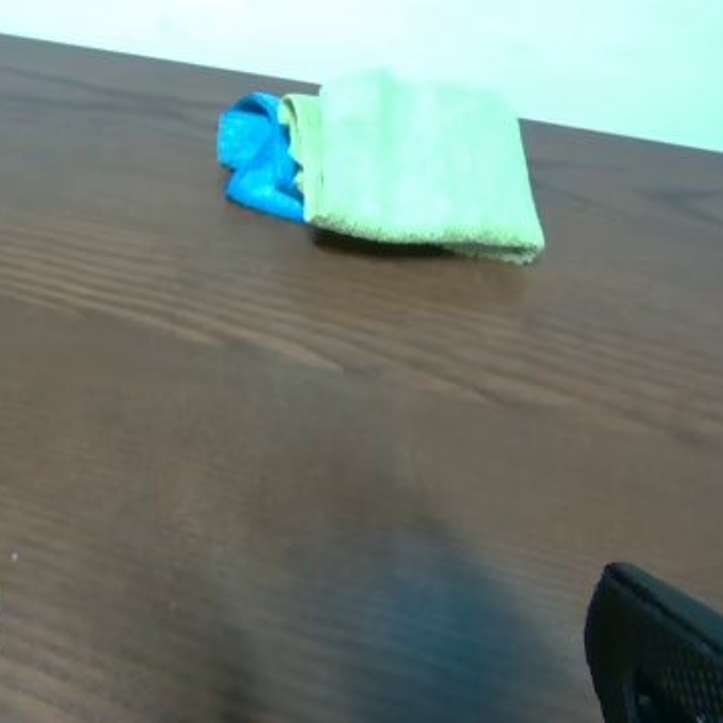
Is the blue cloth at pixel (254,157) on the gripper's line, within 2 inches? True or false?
True.
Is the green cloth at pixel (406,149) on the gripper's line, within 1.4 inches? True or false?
False.
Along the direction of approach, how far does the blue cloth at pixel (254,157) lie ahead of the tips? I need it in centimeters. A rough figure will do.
37 centimeters forward.
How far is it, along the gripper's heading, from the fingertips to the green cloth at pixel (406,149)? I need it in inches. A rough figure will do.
Looks like 13 inches.
